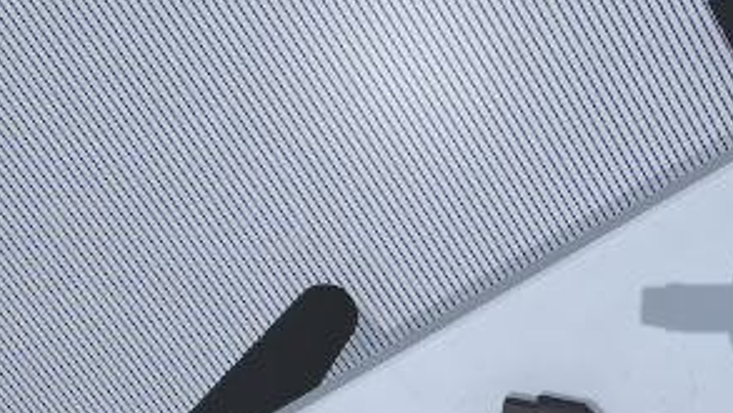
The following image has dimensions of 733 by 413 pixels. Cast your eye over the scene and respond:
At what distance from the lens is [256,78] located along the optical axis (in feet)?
3.879

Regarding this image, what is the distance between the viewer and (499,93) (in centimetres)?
112.4

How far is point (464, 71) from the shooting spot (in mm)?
1127

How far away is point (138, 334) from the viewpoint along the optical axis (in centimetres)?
128.5

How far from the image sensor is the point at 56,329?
1307mm

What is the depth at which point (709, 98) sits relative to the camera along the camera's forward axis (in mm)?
1072

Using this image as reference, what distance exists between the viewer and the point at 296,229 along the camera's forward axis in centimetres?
121.1

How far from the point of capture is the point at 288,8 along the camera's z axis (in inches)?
45.55

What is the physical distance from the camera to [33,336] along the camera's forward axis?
4.318ft
